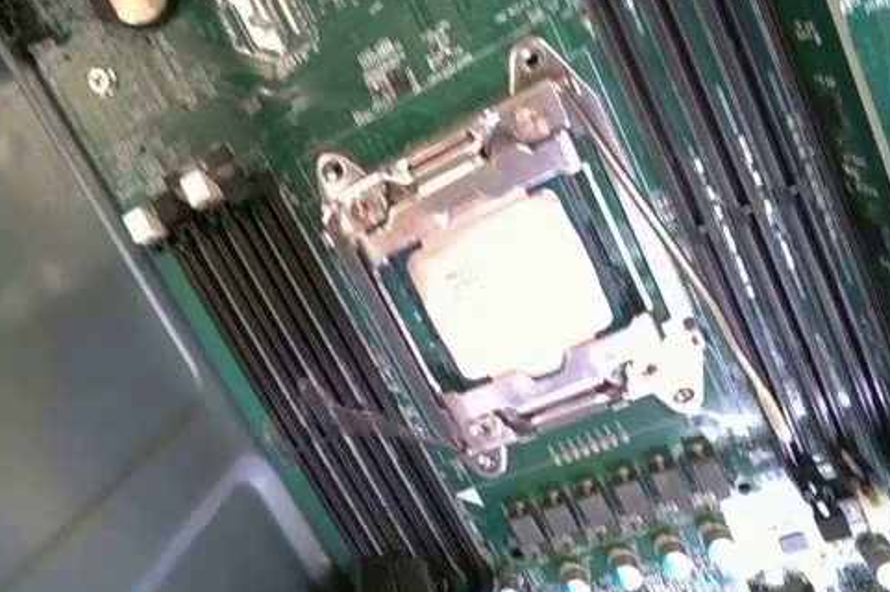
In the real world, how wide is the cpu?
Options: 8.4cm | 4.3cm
4.3cm
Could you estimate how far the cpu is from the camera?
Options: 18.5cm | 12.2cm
18.5cm
